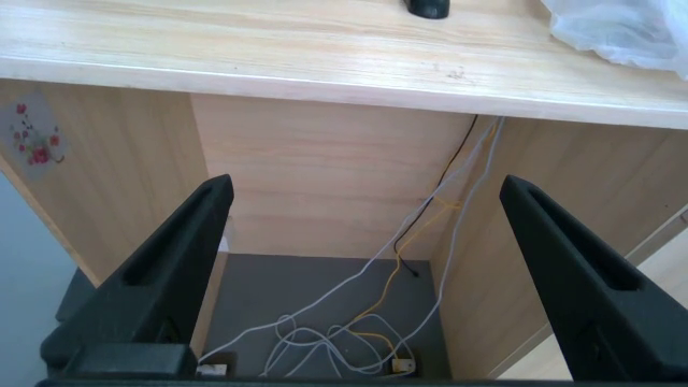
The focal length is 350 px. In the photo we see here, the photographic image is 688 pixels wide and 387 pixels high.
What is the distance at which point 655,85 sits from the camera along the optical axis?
13.12 inches

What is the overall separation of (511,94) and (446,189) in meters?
0.747

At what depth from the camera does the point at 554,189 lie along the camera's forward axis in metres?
0.650

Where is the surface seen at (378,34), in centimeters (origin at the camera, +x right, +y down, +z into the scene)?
(3.3, -16.6, 35.5)

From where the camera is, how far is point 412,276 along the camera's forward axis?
1217 mm

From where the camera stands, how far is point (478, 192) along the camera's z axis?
36.35 inches

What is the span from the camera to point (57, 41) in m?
0.281

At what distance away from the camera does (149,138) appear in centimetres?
61.6

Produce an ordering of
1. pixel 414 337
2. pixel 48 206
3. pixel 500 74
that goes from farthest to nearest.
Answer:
pixel 414 337
pixel 48 206
pixel 500 74

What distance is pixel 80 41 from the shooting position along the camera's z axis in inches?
11.22

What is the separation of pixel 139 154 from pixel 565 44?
0.622 meters

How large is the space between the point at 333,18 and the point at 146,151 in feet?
1.368

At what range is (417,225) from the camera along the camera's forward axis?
1.131 m

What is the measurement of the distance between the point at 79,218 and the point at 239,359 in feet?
2.333

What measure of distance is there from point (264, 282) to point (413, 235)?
509 mm

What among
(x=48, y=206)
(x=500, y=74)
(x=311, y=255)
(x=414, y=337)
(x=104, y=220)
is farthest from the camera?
(x=311, y=255)

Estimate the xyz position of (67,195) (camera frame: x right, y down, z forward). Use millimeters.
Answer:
(-343, -7, 433)

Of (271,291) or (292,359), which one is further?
(271,291)

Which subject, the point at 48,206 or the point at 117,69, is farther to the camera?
the point at 48,206

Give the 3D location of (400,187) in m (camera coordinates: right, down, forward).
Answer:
(0.154, -0.037, 1.010)

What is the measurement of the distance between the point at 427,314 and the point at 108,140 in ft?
3.236

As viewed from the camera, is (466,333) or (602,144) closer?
(602,144)

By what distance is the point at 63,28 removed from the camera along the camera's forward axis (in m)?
0.298
